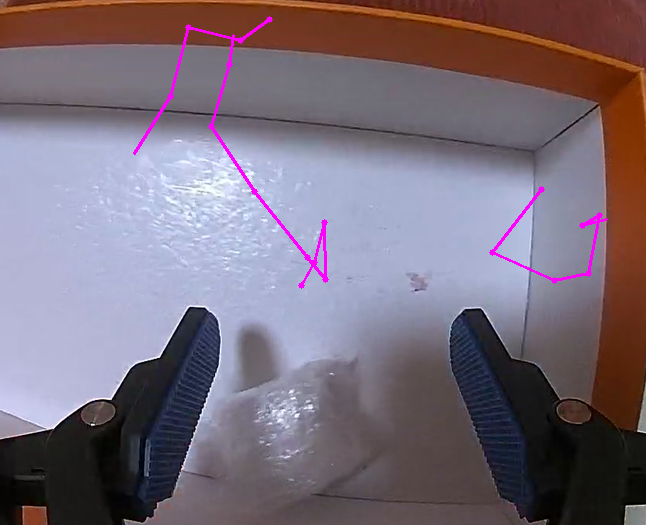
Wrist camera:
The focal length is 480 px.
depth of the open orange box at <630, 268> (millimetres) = 91
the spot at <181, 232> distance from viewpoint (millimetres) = 149
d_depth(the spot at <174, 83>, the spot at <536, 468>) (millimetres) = 59
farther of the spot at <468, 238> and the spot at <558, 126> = spot at <468, 238>
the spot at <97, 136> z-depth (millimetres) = 152
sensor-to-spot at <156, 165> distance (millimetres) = 151
